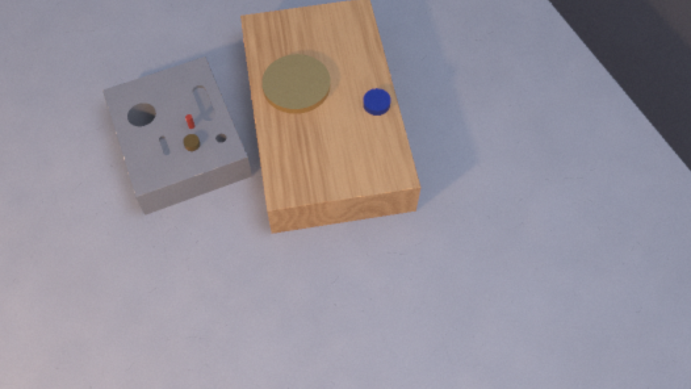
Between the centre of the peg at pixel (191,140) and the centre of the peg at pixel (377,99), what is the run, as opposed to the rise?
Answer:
14.8 centimetres
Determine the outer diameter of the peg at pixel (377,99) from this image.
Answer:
2.2 centimetres
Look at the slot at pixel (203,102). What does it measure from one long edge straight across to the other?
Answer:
1.1 centimetres
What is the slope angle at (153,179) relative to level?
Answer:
0 degrees
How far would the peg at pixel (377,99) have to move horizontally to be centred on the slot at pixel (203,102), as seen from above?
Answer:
14.0 centimetres
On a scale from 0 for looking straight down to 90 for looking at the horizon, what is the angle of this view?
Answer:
28 degrees
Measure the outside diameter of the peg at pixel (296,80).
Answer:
5.5 centimetres
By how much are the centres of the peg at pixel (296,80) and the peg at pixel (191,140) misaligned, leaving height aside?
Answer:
9.5 centimetres
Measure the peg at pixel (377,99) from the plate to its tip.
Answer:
0.7 centimetres
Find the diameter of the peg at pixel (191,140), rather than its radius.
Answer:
1.3 centimetres
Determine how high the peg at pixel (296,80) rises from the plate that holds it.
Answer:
0.6 centimetres
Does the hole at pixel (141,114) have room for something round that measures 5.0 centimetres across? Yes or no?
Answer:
No
